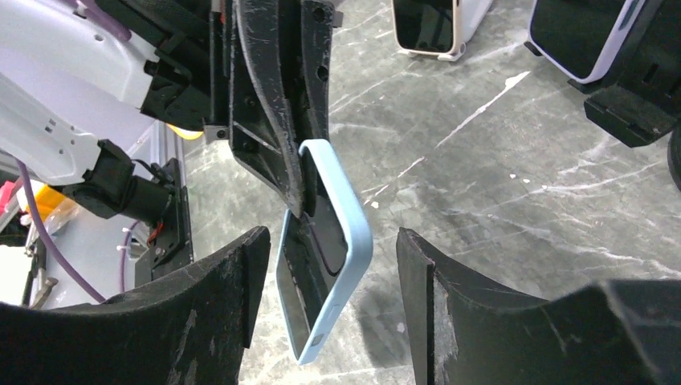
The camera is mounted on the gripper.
Between the white-cased phone located at x=438, y=24 and the spot at x=135, y=200, the one lying at greater depth is the spot at x=135, y=200.
With the spot at x=440, y=337 set to zero depth, the spot at x=637, y=131 sits at 1.9 inches.
Between the spot at x=593, y=264 and the spot at x=360, y=301, the more distant from the lens is the spot at x=360, y=301.
The vector from the spot at x=360, y=301 to the white-cased phone located at x=438, y=24 has a length of 10.3 inches.
Relative to the camera, the spot at x=218, y=107 sits at a depth of 8.8 inches.
The camera is separated from the spot at x=84, y=284 by 15.2 inches.
